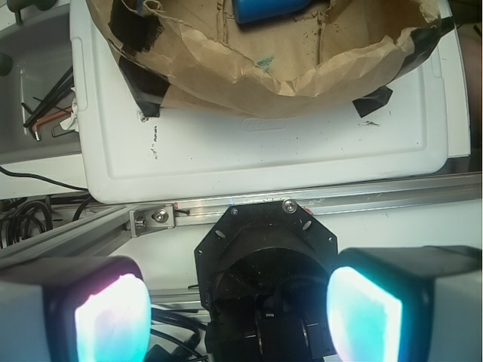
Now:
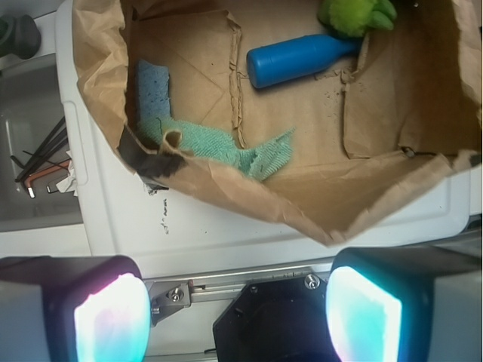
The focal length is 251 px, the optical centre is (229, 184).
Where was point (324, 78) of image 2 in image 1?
[303, 19]
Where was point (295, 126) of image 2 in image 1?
[275, 59]
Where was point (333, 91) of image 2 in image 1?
[311, 31]
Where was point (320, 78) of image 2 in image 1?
[299, 19]
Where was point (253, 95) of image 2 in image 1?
[238, 33]
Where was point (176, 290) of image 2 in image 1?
[161, 212]
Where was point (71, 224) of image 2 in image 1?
[70, 153]
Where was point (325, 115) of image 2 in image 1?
[303, 51]
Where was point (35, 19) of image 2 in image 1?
out of view
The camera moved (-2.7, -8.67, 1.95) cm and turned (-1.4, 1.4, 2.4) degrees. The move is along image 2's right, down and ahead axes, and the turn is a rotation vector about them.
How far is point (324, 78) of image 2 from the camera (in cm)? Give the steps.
In image 1: (303, 19)
Lens distortion: too large to triangulate
Depth ≈ 24.2 cm
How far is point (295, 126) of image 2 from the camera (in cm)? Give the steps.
In image 1: (275, 59)
Lens distortion: small
With the camera's turn undone = (275, 59) rotated by (1.4, -1.4, -2.4) degrees = (264, 50)
Shift in y = 50 - 126 = -76 px
Pixels from centre = 50 - 184 = -134 px
Depth = (focal length * move down - pixels from centre * move ahead) / shift = (251 * (-8.67) - (-134) * 1.95) / (-76) = (-2176.17 - (-261.3)) / (-76) = -1914.87 / (-76) = 25.2 cm
